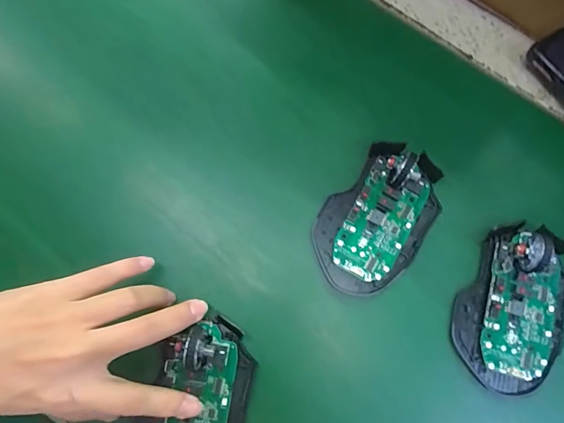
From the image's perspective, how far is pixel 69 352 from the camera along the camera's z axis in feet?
0.656

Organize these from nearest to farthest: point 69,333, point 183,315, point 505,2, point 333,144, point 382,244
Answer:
point 69,333
point 183,315
point 382,244
point 505,2
point 333,144

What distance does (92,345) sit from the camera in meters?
0.204

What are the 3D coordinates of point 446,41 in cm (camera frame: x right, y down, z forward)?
(14.1, -14.5, 31.7)

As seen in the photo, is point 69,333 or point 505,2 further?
point 505,2

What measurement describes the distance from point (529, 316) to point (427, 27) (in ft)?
0.799

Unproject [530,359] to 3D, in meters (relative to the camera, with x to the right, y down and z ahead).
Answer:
(0.168, 0.101, 0.245)

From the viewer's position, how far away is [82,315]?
210mm

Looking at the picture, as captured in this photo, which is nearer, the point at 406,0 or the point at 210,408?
the point at 210,408

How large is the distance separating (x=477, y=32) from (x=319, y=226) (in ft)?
0.728

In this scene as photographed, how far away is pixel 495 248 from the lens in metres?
0.264

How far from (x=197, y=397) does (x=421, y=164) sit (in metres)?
0.229

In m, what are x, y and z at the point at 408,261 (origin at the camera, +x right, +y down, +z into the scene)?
(0.091, 0.036, 0.265)

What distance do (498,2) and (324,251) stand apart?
10.53 inches

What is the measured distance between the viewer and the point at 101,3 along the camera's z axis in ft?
3.607

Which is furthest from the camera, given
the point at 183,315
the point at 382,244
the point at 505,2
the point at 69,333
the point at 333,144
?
the point at 333,144

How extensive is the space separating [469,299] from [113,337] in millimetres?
235

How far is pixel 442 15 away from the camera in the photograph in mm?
322

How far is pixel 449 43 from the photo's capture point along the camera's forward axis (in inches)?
12.45

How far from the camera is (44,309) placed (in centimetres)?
20.8

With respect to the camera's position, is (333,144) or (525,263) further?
(333,144)

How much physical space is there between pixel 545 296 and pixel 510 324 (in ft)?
0.108

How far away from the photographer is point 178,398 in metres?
0.233
